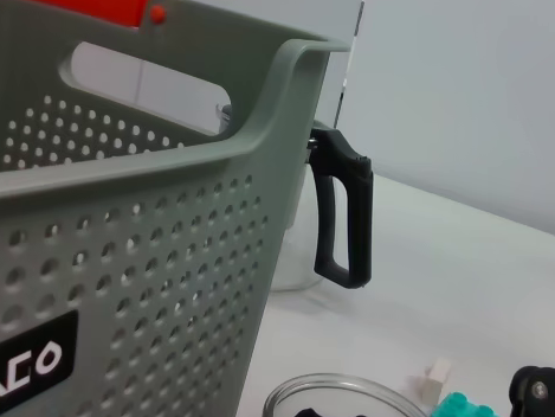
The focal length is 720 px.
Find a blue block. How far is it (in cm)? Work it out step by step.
Position in the image: (449, 414)
Endpoints: (433, 412), (492, 412)
Size in pixels = 492 - 433 = 59 px
Real size ≈ 3.3 cm
Distance from the camera = focal length * real size / size in pixels = 720 * 3.3 / 59 = 40.3 cm
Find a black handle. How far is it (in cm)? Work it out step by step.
Position in the image: (334, 159)
Endpoints: (339, 131), (347, 286)
Size in pixels = sqrt((347 - 339)^2 + (286 - 131)^2) = 155 px
Real size ≈ 10.6 cm
Distance from the camera = focal length * real size / size in pixels = 720 * 10.6 / 155 = 49.2 cm
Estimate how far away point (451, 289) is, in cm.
58.3
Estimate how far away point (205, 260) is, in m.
0.25
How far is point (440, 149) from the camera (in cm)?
86.5
